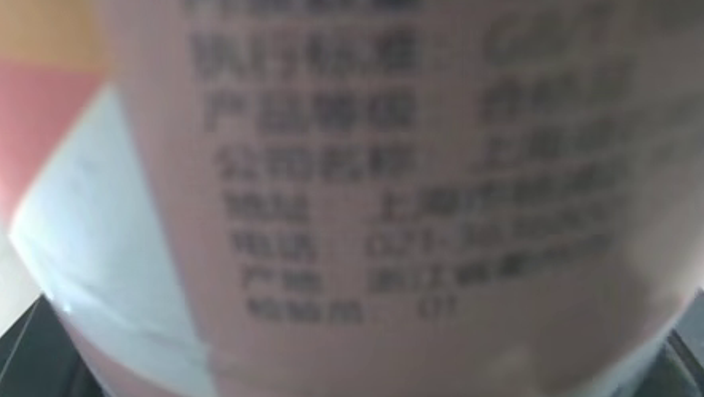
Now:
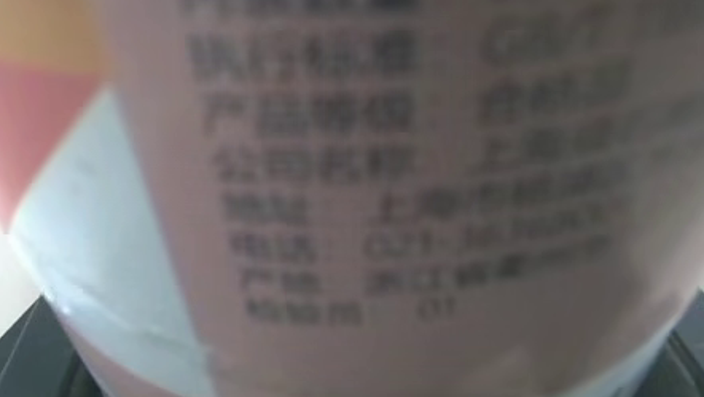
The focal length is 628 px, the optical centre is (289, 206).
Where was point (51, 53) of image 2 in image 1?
moved
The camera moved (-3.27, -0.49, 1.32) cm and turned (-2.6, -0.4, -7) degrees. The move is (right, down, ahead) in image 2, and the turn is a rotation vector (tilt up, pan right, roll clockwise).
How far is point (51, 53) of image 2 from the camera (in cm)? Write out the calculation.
Same point in image 1: it moved, so can't triangulate
Depth by eye: about 4.1 cm
